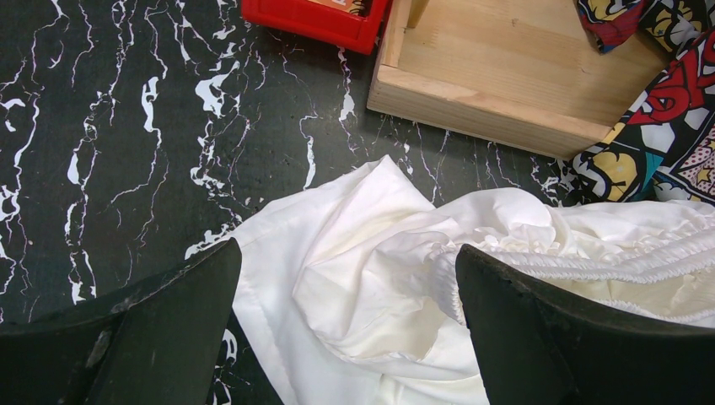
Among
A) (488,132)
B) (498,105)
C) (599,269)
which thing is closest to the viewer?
(599,269)

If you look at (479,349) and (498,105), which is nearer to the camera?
(479,349)

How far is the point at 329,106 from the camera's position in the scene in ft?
1.125

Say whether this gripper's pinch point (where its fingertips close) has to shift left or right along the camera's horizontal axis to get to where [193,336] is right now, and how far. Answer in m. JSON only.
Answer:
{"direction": "left", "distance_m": 0.044}

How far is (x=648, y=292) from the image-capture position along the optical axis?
237mm

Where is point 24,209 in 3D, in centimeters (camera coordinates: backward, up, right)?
(-29.1, -0.3, -26.5)

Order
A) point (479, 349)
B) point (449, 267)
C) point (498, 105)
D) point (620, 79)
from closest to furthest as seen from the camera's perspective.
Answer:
point (479, 349)
point (449, 267)
point (498, 105)
point (620, 79)

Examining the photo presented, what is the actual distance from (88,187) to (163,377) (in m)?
0.279

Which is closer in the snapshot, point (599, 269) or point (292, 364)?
point (599, 269)

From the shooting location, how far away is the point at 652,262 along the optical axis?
23.8 cm

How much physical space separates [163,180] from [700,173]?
1.563ft

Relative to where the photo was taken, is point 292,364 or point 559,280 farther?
point 292,364

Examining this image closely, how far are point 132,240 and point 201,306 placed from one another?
22.9 cm

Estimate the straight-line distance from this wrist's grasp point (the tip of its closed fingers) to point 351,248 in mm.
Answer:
131

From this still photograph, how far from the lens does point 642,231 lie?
0.925 feet

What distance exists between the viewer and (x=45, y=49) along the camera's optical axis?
31.6 centimetres

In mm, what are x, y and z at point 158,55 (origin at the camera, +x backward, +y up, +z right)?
(-329, 138, -176)

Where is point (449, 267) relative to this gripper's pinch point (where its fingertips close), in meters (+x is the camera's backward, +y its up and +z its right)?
(-0.055, -0.016, 0.058)

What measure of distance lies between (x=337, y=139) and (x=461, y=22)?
18.3 centimetres

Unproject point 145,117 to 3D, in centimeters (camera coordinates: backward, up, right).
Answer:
(-31.8, 7.8, -18.1)

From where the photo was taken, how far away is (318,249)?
0.930ft

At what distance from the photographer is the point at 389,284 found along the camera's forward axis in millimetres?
255

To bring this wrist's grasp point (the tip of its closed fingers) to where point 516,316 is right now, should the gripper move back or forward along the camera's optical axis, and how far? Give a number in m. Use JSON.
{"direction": "back", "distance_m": 0.055}

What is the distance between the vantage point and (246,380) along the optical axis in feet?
0.957

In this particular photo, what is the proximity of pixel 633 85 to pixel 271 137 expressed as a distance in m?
0.390

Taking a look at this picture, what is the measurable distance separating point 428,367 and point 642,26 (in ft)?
1.382

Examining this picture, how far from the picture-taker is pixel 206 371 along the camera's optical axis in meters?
0.116
